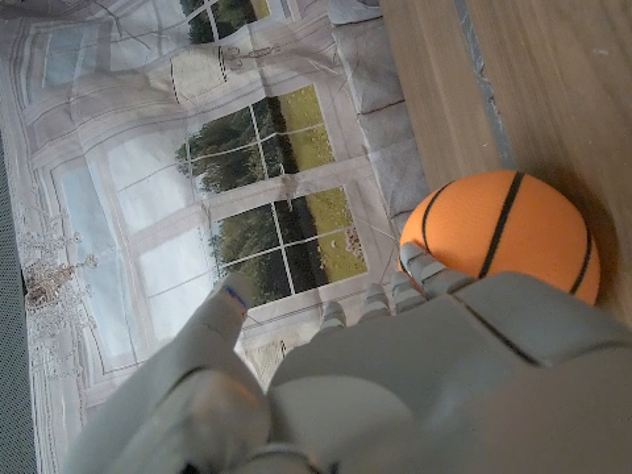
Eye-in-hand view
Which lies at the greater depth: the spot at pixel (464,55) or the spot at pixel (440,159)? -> the spot at pixel (440,159)
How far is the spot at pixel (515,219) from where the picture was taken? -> 15.1 centimeters
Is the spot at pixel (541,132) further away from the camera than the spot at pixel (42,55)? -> no
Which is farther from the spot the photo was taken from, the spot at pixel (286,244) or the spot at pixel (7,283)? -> the spot at pixel (7,283)
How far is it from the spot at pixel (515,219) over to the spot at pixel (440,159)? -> 28.6 centimeters
